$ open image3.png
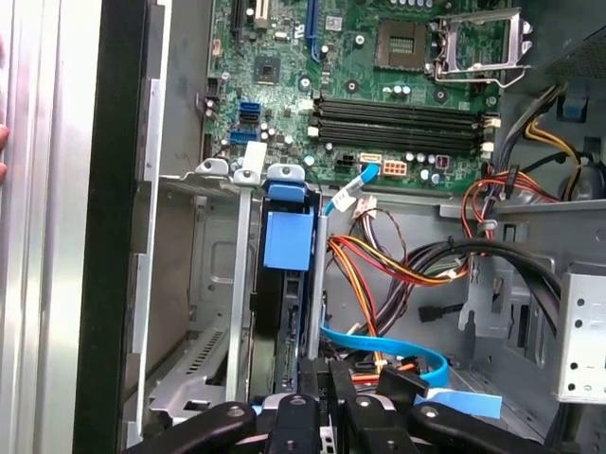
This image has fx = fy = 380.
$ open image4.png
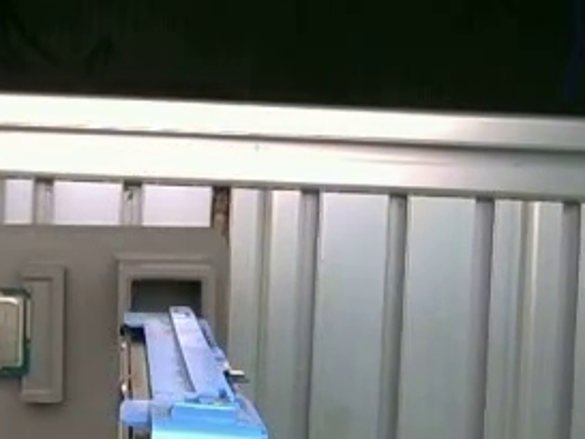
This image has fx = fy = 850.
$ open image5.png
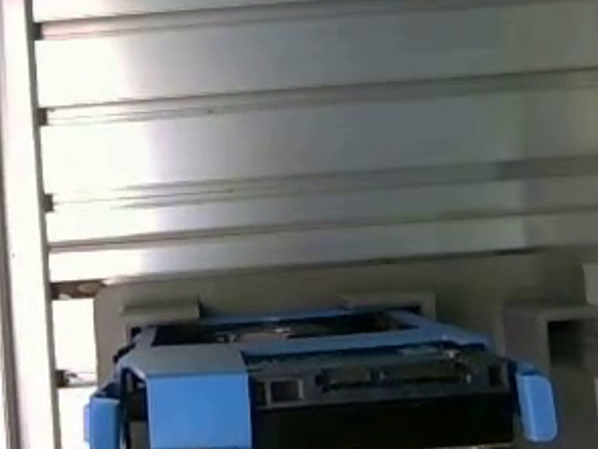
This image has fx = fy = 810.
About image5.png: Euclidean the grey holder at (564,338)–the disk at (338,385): 17.9 centimeters
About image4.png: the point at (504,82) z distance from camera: 129.5 centimeters
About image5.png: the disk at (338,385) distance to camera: 21.4 centimeters
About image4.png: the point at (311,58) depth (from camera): 123.8 centimeters
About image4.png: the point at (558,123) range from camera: 40.7 centimeters
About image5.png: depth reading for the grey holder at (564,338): 36.2 centimeters
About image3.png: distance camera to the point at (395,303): 26.8 centimeters
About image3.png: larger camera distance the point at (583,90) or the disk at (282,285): the point at (583,90)
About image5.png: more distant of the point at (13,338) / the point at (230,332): the point at (13,338)
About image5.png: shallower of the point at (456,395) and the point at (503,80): the point at (456,395)
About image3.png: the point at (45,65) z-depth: 32.5 centimeters
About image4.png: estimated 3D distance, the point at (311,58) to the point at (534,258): 86.9 centimeters
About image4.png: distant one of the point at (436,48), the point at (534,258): the point at (436,48)
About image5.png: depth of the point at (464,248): 37.8 centimeters
